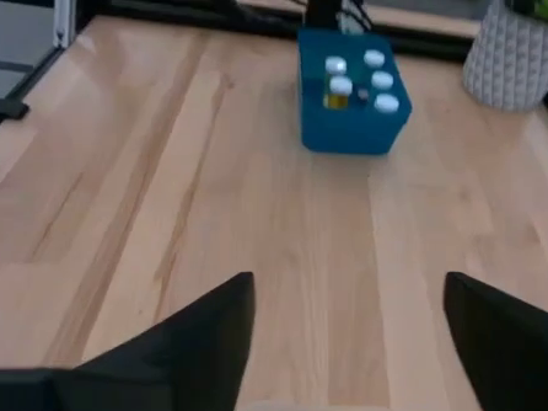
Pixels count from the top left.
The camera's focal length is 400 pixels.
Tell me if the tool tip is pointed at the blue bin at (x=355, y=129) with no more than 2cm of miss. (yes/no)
no
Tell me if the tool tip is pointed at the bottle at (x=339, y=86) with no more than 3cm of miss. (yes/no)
no
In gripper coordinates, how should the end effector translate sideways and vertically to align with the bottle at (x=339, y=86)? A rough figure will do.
Move the gripper 2cm to the right and 4cm up.
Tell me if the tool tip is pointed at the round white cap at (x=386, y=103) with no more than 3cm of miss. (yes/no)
no
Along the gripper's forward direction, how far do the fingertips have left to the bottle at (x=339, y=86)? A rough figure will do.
It's 39cm.
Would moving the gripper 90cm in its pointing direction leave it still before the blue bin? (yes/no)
no
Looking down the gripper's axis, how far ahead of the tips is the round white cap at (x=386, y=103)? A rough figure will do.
37cm more.
